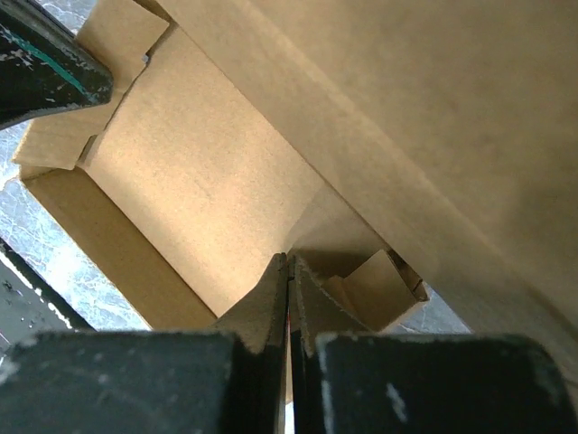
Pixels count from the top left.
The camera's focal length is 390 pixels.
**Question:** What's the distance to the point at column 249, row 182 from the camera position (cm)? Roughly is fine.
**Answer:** around 15 cm

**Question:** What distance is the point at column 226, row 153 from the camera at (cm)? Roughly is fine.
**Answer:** around 15 cm

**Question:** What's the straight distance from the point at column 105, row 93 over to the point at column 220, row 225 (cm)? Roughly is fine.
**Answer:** around 7 cm

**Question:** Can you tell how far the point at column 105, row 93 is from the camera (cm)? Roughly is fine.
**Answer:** around 14 cm

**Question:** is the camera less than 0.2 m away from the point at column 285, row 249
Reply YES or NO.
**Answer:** YES

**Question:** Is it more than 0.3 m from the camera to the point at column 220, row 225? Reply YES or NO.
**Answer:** NO

